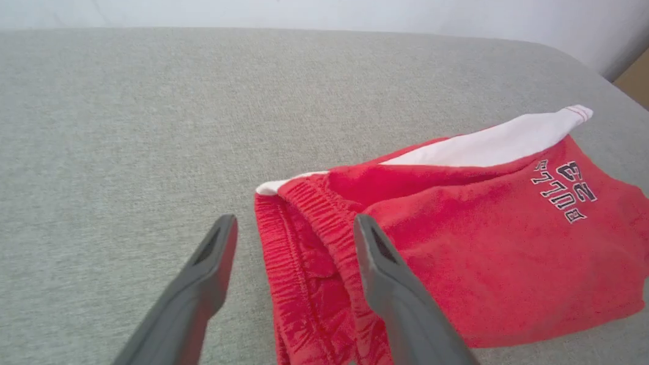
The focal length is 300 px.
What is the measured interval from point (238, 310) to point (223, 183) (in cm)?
8.3

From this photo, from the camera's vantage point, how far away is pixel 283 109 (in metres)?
0.257

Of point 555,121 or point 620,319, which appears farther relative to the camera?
point 555,121

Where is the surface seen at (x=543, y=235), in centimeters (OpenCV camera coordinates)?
(16.0, 3.9, 22.1)

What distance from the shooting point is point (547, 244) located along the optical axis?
21.5cm

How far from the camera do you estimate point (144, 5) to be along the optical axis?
1.445 ft

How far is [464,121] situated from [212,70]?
0.806 ft

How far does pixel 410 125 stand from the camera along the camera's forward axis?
27.8cm

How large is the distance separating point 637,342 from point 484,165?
16.0 cm

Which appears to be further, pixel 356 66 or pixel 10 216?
pixel 356 66

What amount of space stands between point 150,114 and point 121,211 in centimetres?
8.9

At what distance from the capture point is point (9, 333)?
0.403 ft

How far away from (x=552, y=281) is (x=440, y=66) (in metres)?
0.280

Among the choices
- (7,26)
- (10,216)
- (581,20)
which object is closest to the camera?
(10,216)

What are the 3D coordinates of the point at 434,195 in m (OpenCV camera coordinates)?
(0.068, 0.009, 0.189)

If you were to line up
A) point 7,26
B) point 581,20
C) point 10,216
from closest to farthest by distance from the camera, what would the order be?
1. point 10,216
2. point 7,26
3. point 581,20

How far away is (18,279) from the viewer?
0.137m

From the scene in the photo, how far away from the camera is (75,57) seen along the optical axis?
264 mm

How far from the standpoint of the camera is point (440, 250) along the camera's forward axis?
0.180 metres

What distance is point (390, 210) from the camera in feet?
0.559

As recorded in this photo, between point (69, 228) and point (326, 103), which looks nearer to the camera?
point (69, 228)

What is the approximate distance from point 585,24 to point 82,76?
1.020 m

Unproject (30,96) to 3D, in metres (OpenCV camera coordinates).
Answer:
(-0.228, -0.068, 0.217)
